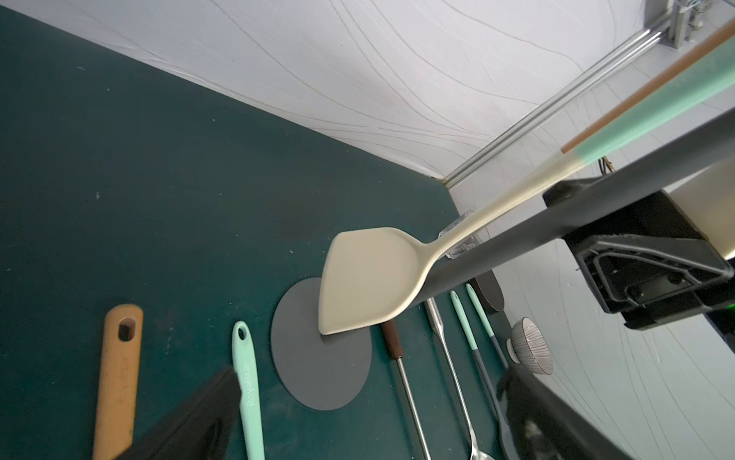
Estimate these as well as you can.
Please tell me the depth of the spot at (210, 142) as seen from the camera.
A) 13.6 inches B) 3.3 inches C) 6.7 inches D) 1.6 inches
A) 13.6 inches
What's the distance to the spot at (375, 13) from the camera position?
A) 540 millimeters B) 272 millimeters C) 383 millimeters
C) 383 millimeters
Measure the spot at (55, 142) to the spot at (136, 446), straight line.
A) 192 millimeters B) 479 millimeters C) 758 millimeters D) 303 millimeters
D) 303 millimeters
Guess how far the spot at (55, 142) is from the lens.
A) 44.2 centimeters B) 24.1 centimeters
B) 24.1 centimeters
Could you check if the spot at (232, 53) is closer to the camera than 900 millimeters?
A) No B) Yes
B) Yes
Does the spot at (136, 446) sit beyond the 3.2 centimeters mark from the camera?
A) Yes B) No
A) Yes
